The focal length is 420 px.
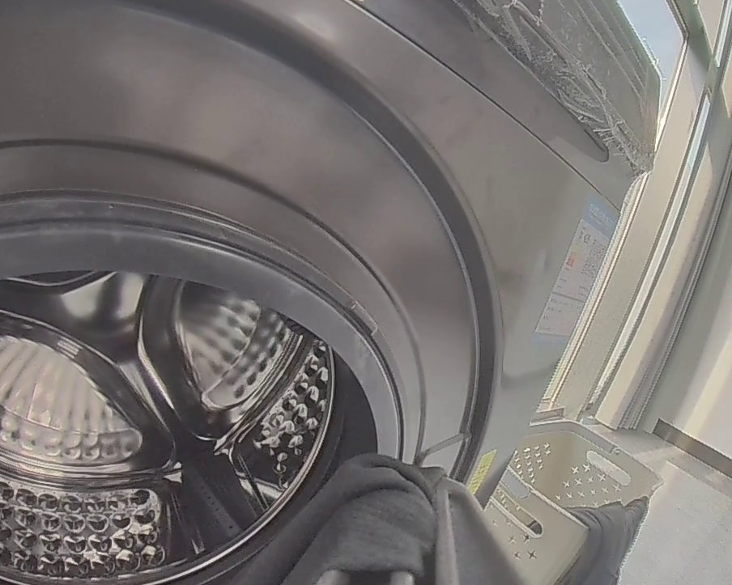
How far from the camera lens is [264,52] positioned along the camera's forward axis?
0.127 m

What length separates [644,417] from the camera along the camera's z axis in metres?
1.969

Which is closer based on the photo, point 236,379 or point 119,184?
point 119,184

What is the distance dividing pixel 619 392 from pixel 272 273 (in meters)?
2.139

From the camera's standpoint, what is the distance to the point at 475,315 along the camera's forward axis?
23.9 centimetres

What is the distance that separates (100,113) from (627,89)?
29.6 centimetres

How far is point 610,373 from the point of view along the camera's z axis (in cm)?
179.7

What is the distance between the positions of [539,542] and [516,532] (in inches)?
1.59

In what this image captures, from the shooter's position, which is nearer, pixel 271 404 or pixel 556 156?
pixel 556 156

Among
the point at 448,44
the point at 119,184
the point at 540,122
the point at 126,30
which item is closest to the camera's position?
the point at 126,30

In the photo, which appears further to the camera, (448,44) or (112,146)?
(448,44)

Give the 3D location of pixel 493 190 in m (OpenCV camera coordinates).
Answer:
(0.064, -0.051, 0.200)

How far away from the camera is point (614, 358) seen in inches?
69.80

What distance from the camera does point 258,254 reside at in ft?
0.510

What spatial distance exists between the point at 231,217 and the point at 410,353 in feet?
0.407

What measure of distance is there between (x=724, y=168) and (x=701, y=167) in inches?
7.08

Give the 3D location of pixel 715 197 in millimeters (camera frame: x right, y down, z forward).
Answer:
(1726, -455, 1625)

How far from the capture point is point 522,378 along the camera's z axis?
0.293 m

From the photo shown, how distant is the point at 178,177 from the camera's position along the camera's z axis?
0.441ft

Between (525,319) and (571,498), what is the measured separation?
0.808 meters

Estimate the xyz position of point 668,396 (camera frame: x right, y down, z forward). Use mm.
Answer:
(1599, 587, 1884)

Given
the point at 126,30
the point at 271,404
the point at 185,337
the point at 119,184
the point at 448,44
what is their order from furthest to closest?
the point at 271,404 > the point at 185,337 > the point at 448,44 > the point at 119,184 > the point at 126,30

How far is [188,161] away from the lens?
0.441ft
